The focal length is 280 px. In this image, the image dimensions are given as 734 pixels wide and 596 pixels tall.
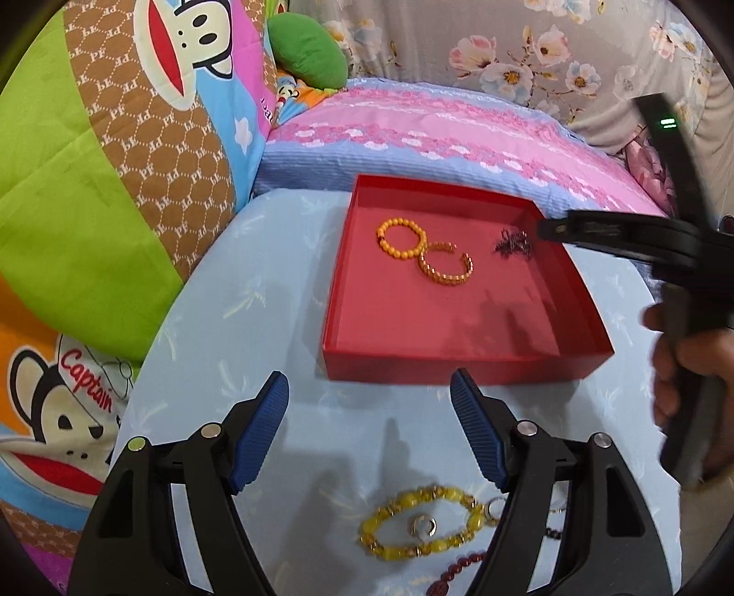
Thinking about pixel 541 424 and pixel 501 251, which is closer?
pixel 541 424

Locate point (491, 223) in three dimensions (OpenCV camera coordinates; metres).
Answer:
(0.168, -0.100, 0.348)

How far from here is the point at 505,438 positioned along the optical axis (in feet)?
0.22

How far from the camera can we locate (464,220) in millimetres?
346

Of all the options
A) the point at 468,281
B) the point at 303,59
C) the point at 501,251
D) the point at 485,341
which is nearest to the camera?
the point at 485,341

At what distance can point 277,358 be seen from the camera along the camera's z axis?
0.21 m

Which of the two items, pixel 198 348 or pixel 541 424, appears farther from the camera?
pixel 198 348

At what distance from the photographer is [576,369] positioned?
0.18 meters

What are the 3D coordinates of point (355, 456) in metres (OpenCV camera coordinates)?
(-0.008, 0.108, 0.171)

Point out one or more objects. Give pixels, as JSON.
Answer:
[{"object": "gold bangle", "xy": [444, 266]}, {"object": "dark red bead strand", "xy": [458, 566]}, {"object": "yellow bead bracelet", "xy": [422, 522]}, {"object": "orange bead bracelet", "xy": [401, 238]}, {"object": "red tray", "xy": [464, 362]}, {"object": "dark bead chain", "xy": [511, 243]}]

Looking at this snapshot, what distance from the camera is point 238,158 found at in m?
0.32

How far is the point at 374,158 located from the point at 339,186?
0.230 feet

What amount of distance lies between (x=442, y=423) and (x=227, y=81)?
0.45 meters

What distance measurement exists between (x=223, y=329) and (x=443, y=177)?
0.36 m

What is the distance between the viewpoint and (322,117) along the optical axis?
20.16 inches

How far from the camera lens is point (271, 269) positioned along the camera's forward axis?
10.91 inches

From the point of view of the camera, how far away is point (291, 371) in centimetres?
20.9

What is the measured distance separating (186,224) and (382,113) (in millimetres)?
517
